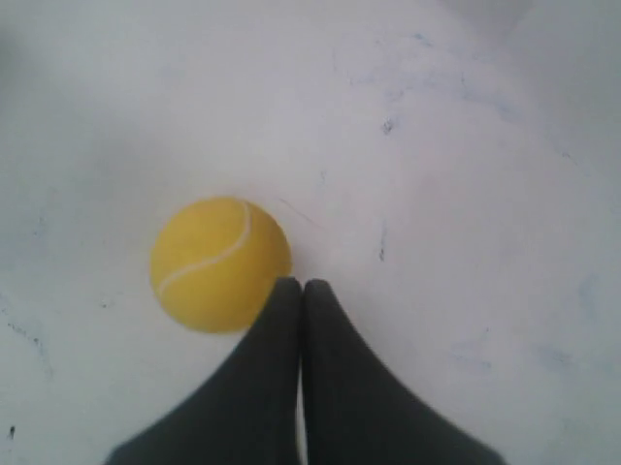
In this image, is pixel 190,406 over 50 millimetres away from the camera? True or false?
True.
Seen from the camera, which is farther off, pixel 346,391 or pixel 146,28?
Pixel 146,28.
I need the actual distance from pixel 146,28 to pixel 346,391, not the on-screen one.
202 millimetres.
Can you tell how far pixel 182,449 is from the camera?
60 millimetres.
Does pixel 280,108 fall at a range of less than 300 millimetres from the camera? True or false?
True.
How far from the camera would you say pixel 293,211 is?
250 millimetres.
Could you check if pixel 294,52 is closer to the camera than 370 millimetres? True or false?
True.
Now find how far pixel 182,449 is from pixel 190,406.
13 millimetres.
